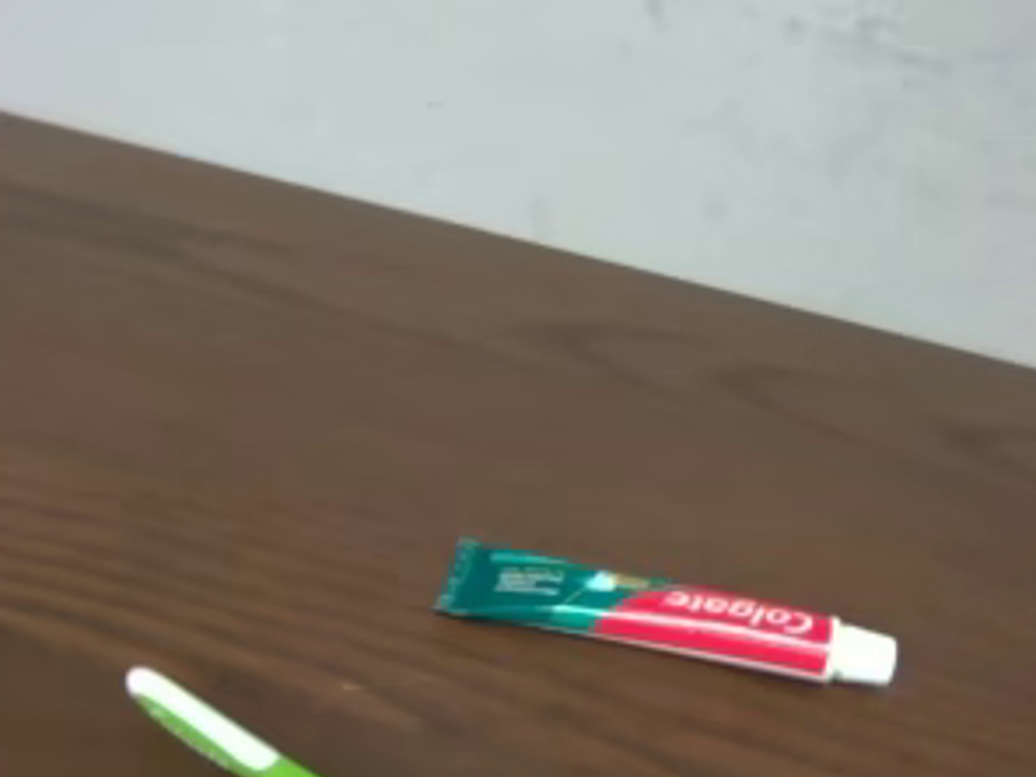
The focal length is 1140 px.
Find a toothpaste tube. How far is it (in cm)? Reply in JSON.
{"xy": [519, 589], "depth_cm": 36.1}
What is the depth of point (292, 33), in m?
0.565
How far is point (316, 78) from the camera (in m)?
0.577
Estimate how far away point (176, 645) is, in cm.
32.3
